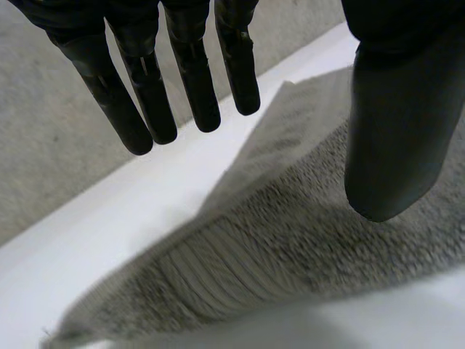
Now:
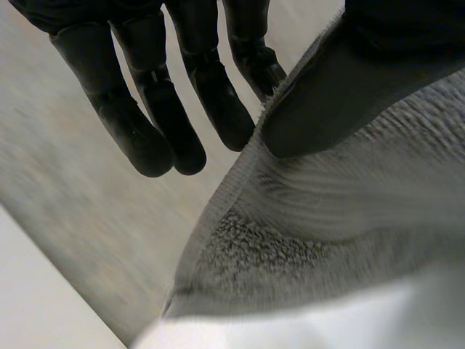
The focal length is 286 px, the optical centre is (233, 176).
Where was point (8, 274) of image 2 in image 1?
out of view
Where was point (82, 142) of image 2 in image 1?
out of view
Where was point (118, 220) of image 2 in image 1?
out of view
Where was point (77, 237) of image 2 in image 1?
out of view
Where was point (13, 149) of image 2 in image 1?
out of view
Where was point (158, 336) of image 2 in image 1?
out of view
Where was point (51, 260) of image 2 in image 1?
out of view
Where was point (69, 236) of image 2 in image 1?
out of view
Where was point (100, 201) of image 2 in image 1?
out of view
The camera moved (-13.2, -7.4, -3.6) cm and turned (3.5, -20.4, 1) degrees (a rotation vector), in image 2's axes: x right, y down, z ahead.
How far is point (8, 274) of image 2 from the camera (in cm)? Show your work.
Match in image 1: out of view, so can't triangulate
Depth ~ 43.4 cm
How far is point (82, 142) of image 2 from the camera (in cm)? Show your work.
Match in image 1: out of view, so can't triangulate
Depth ~ 52.5 cm
